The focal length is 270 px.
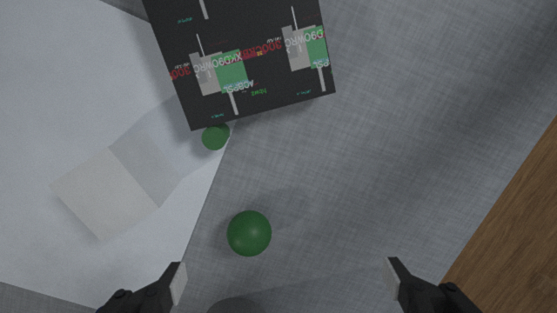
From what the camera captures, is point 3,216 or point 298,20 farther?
point 3,216

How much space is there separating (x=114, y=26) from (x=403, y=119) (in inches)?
10.09

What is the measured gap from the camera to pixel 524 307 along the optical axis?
155.2 cm

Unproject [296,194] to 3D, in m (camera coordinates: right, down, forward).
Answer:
(0.018, 0.038, 0.271)

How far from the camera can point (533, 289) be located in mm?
1510

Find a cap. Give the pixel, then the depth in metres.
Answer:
(216,136), 0.224 metres

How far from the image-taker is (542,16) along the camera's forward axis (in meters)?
0.224

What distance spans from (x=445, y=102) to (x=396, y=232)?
0.139 metres

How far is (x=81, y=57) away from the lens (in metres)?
0.224

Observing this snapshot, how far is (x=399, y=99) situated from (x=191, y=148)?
7.59 inches

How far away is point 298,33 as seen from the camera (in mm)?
194

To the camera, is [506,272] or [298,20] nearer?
[298,20]

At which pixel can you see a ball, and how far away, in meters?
[249,233], 0.239 meters

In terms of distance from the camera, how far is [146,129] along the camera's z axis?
0.245 meters

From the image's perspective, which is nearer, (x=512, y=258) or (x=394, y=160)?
(x=394, y=160)

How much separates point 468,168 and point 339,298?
19.7 centimetres

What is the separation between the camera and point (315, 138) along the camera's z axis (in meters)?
0.253

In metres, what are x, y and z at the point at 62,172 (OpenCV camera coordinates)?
(-0.203, 0.015, 0.256)

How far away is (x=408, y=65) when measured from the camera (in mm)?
234
